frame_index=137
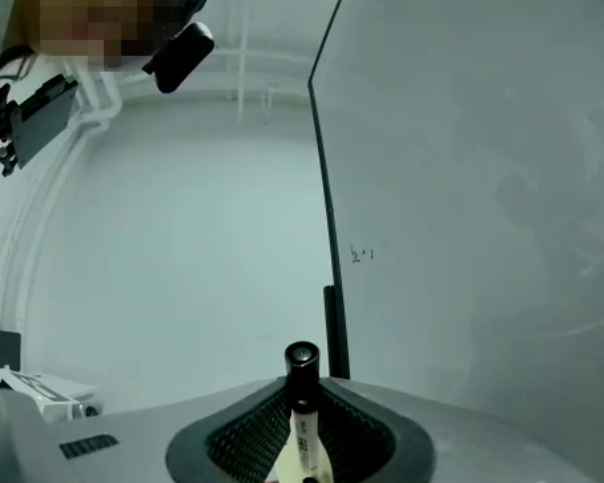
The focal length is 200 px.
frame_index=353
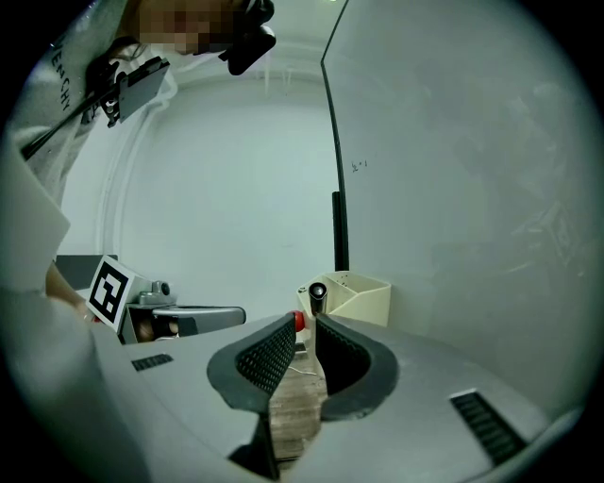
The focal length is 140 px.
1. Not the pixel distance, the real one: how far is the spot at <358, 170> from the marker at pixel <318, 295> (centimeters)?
22.1 cm
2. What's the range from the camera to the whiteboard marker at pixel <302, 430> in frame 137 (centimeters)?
8.9 cm
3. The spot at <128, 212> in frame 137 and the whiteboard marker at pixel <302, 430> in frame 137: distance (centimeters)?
196.2 cm
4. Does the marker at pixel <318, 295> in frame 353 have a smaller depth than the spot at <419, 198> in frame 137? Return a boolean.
true
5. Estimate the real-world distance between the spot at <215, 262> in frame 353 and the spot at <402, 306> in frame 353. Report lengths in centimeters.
152.3 cm
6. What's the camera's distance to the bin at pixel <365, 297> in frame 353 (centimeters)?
14.6 cm
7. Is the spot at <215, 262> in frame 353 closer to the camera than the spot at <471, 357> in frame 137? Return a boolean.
false
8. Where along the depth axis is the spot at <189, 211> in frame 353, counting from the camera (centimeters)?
126.0 cm
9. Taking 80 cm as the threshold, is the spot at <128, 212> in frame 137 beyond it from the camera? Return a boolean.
true
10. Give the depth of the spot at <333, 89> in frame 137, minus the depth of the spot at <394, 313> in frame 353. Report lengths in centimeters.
19.8 cm
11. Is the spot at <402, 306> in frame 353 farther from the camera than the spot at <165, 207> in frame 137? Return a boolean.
false
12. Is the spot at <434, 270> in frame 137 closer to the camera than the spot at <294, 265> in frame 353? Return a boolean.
true
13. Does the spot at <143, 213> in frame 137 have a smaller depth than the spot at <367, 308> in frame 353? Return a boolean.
false
